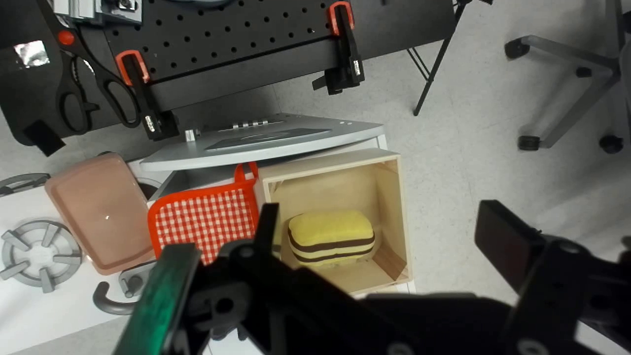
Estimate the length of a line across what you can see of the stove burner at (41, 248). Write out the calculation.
True size ≈ 13.0 cm
Endpoints: (40, 286), (42, 220)
Size in the image = √((42 − 40)² + (286 − 220)²) = 66 px
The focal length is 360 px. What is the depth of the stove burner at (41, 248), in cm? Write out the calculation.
Depth = focal length × true size / size in the image = 360 × 13.0 / 66 = 70.9 cm
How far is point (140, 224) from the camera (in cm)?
71.6
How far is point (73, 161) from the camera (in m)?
1.092
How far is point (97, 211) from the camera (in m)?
0.696
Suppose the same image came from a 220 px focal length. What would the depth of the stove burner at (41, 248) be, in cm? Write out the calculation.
Depth = focal length × true size / size in the image = 220 × 13.0 / 66 = 43.3 cm
